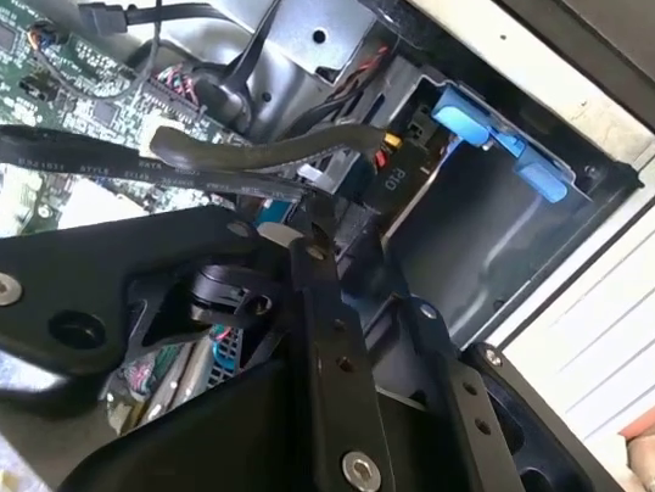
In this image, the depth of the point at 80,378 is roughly 62 millimeters.
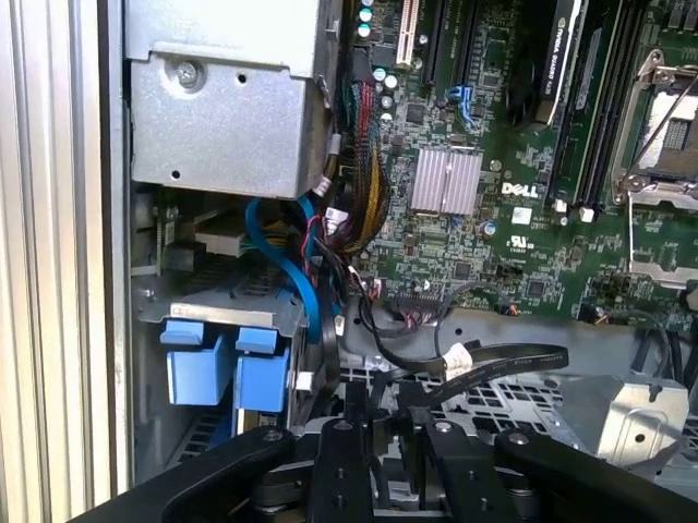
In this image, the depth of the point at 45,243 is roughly 331 millimeters.
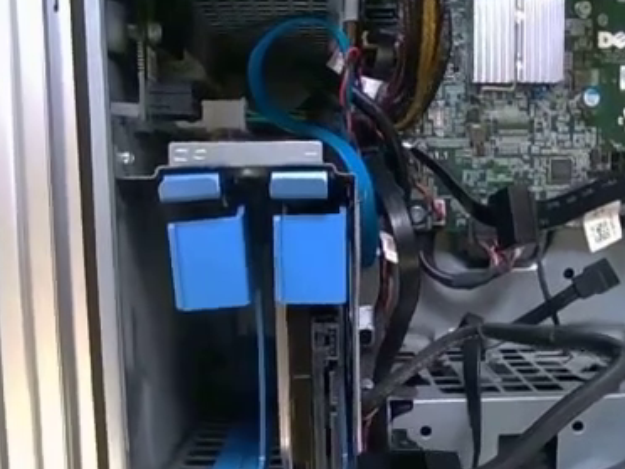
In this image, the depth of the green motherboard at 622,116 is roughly 321 millimeters.
